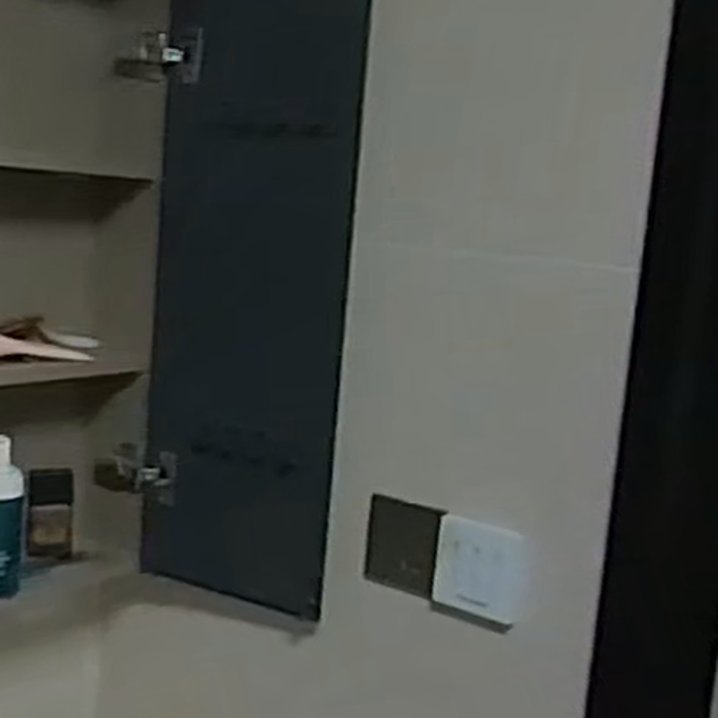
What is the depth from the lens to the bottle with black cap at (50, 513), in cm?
125.3
